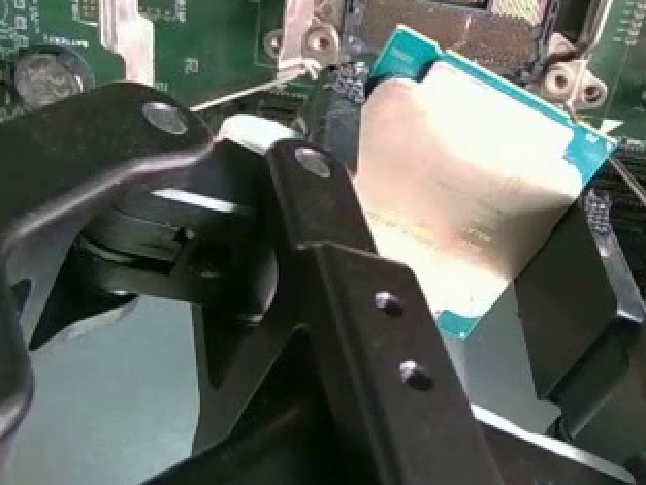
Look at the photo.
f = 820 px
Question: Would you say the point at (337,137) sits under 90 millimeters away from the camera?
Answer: no

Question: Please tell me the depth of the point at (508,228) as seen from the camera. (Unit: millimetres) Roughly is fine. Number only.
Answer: 148

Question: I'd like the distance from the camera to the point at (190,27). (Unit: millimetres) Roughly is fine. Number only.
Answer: 240

